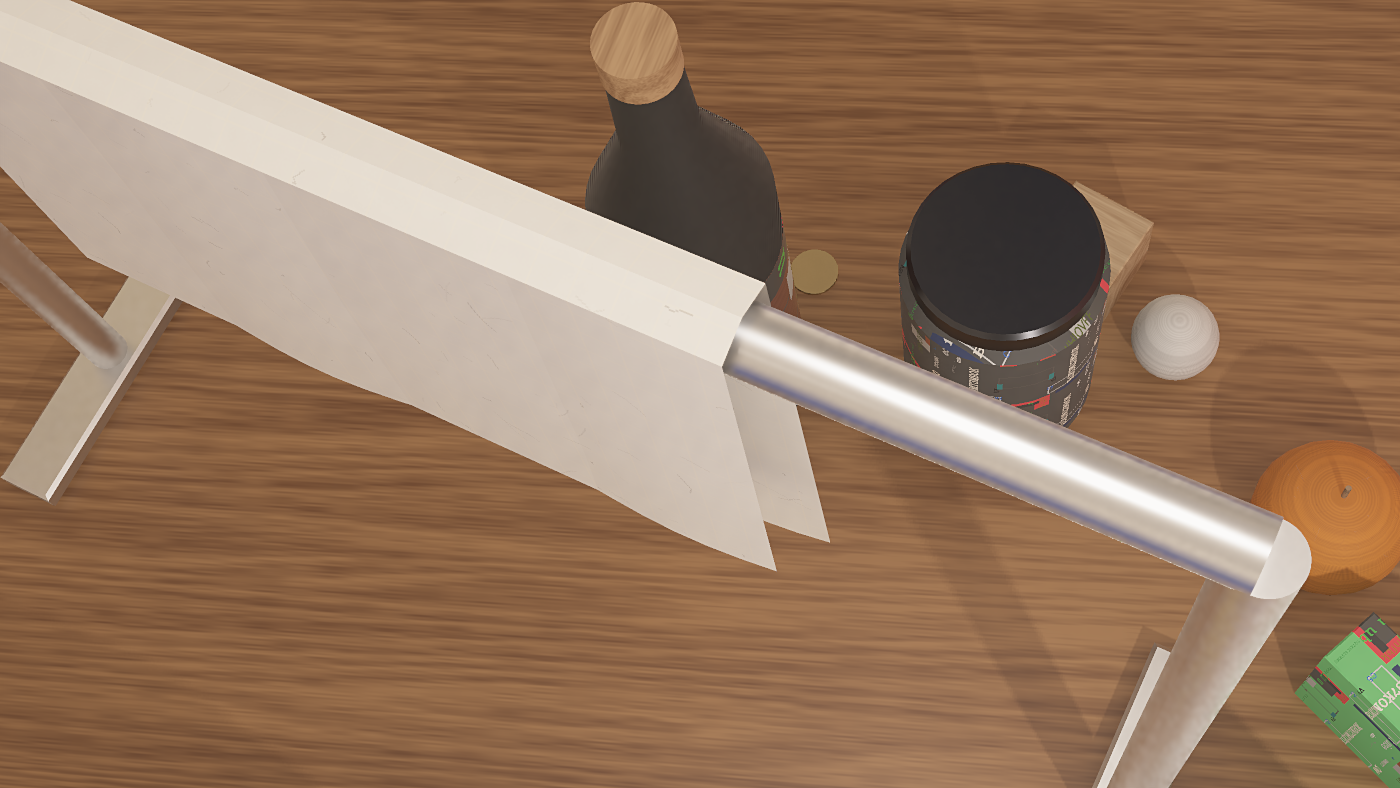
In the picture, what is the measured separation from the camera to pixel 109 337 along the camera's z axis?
0.921 metres

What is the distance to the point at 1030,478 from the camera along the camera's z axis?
426 millimetres

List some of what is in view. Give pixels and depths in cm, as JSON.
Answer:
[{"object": "ball", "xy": [1175, 337], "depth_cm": 84.6}, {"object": "jar", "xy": [1007, 287], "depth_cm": 75.6}]

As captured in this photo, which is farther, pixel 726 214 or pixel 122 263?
pixel 726 214

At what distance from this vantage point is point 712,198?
700 mm

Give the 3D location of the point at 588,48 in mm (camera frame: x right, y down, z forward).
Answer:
(-59, -183, 985)

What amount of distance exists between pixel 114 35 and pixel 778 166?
1.608 feet

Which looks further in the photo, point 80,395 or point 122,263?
point 80,395

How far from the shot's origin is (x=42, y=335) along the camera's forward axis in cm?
96.4

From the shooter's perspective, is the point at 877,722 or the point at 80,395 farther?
the point at 80,395

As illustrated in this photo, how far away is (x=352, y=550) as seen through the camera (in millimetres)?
900

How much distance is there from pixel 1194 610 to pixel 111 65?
314 mm

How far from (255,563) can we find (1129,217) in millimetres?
448

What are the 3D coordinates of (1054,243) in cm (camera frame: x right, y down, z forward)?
(14.5, -6.1, 76.0)

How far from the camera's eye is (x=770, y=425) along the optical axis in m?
0.559

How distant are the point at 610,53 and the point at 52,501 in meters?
0.445

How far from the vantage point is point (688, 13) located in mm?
985

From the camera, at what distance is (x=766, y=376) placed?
1.461 feet
